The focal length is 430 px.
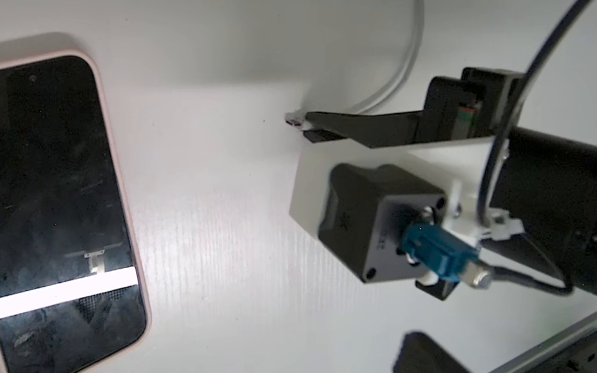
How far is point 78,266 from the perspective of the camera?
20.2cm

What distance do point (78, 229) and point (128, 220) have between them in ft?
0.082

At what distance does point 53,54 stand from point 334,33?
17.4cm

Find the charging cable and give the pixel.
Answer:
[416, 17]

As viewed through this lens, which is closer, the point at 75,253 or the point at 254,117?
the point at 75,253

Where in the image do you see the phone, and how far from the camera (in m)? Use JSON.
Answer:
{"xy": [39, 218], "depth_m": 0.185}

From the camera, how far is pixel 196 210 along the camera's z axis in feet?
0.802

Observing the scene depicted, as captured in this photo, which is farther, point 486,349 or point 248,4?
point 486,349

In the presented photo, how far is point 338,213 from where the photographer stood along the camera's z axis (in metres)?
0.169

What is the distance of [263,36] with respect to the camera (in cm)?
24.7

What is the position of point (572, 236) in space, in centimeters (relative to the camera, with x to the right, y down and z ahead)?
(11.1, 1.7, 22.2)

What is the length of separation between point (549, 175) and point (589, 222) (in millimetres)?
21

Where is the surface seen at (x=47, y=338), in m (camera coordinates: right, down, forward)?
(-0.122, 0.070, 0.200)

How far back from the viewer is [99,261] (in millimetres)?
208

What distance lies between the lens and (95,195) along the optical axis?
0.651ft

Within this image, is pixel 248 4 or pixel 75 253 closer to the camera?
pixel 75 253

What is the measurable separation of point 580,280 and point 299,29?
174 millimetres

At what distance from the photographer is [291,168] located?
0.919ft

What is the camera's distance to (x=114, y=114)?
0.203 m
